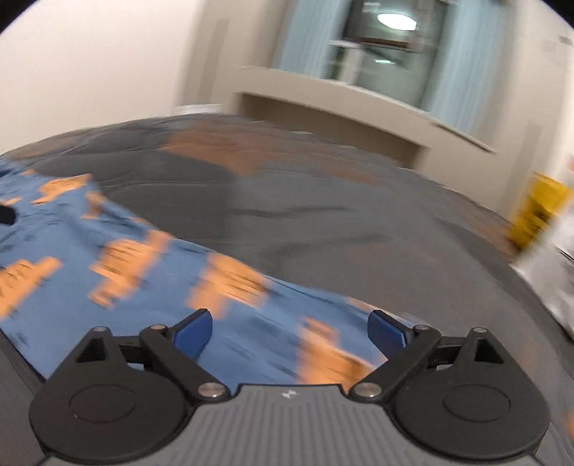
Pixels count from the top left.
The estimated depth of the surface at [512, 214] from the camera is 1.427 meters.
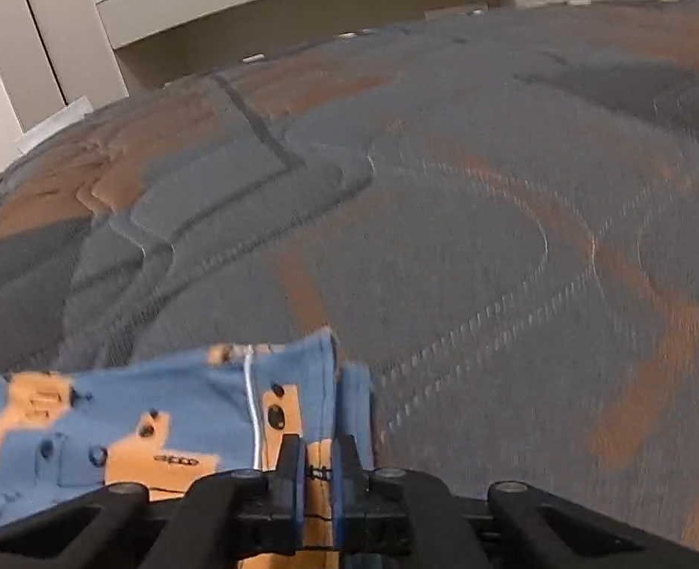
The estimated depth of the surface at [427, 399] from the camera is 0.200 meters.
